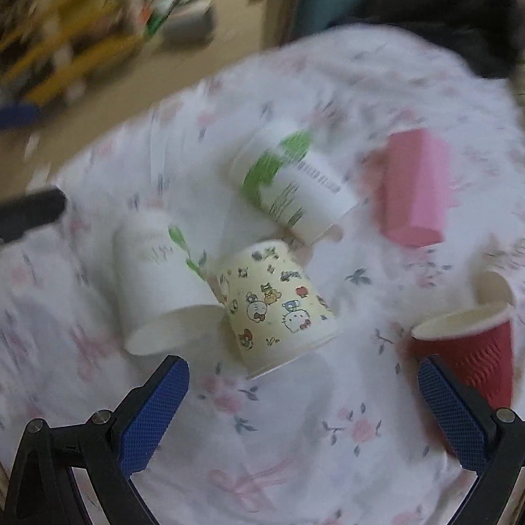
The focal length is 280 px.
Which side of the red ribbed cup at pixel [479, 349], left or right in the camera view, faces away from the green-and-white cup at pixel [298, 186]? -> right
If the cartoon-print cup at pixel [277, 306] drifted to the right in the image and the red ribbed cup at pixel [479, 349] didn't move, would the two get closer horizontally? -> yes
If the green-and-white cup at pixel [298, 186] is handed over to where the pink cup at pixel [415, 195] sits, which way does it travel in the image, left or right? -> right
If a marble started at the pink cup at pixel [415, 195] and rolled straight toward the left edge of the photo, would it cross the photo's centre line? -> yes
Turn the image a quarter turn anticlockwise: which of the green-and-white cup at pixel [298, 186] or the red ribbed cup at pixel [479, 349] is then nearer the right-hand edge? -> the red ribbed cup
